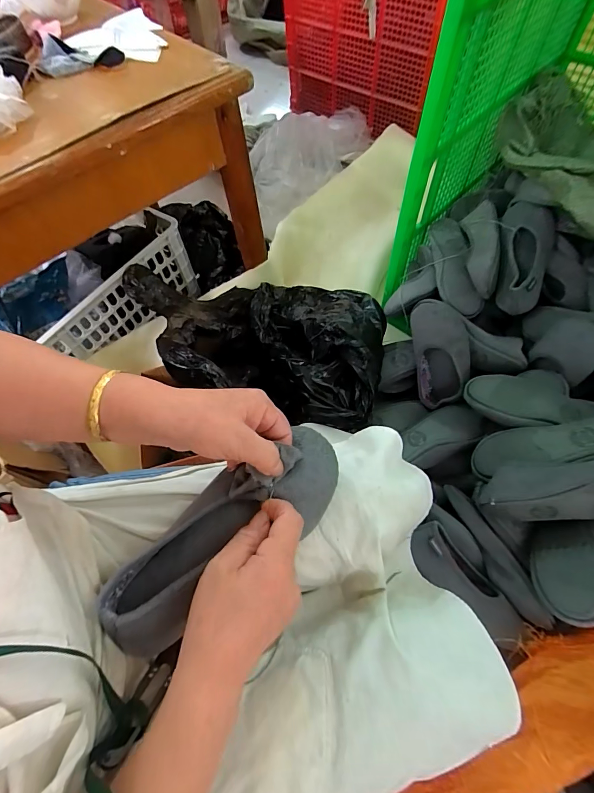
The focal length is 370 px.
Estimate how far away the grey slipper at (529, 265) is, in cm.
72.6
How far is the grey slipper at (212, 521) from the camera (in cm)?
32.1
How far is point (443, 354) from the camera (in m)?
0.687
